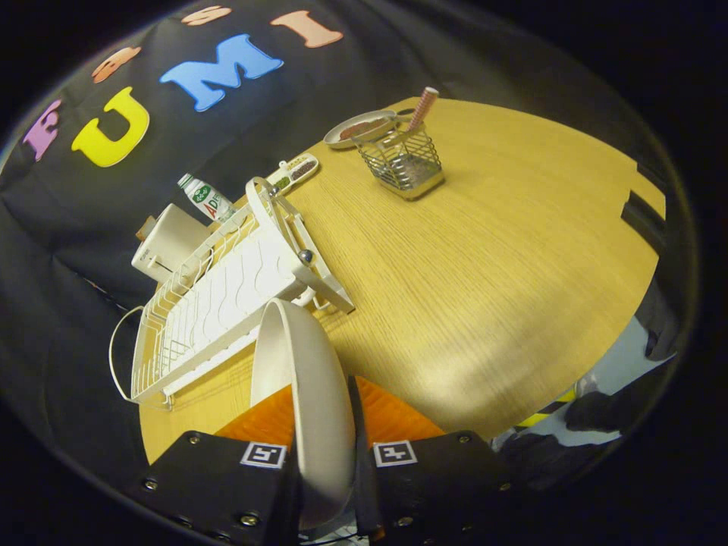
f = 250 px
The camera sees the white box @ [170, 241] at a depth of 39.2 cm.
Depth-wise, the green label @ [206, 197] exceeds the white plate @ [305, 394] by 35.1 cm.
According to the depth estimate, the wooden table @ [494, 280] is 20.2 cm from the camera.
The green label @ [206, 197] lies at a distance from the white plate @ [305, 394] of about 52.9 cm.
